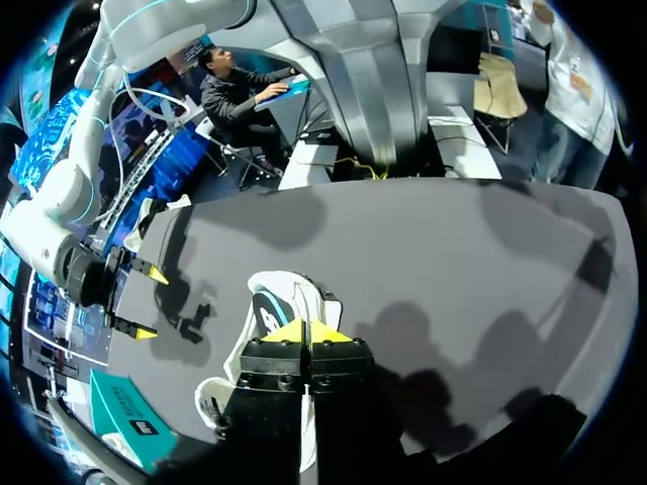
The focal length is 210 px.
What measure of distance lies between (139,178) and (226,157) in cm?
114.9

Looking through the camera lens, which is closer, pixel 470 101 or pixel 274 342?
pixel 274 342

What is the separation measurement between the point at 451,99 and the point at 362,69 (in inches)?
25.96

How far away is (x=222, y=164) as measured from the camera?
7.387 ft

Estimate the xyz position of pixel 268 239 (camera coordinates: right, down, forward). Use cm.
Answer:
(-9.0, -0.4, 39.7)

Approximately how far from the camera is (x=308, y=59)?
1.406 feet

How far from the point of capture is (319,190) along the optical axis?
41.2 cm

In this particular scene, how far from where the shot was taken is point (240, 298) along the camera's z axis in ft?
1.165

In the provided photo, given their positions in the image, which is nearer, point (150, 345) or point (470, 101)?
point (150, 345)

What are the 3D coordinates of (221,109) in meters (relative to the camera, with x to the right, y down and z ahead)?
(-0.613, -0.861, 1.101)

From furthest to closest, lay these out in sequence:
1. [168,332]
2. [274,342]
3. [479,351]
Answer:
[168,332] > [479,351] > [274,342]

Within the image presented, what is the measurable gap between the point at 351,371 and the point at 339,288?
23.0 centimetres

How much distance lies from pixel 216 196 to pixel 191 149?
2.548ft

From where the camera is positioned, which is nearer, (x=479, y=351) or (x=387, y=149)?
(x=479, y=351)

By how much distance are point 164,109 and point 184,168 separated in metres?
0.796

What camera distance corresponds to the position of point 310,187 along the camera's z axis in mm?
426

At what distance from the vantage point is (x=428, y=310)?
0.780ft

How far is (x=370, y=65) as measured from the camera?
374 millimetres

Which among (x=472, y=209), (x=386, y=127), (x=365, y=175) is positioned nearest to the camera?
(x=472, y=209)

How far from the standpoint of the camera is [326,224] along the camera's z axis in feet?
1.196

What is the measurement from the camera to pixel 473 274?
23.2 centimetres

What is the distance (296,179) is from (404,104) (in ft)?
1.567

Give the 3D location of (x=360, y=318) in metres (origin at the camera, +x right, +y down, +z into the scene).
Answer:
(0.059, 0.102, 0.268)
